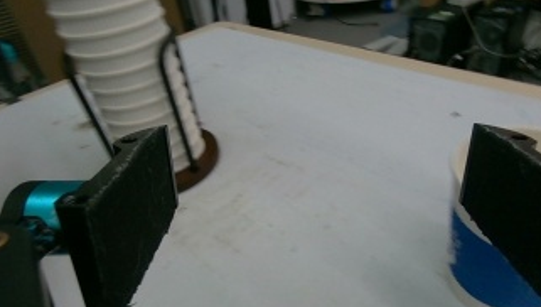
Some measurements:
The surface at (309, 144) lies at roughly 37.2 cm from the camera.
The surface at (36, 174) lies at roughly 40.1 cm from the camera.
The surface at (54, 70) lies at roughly 180.4 cm from the camera.
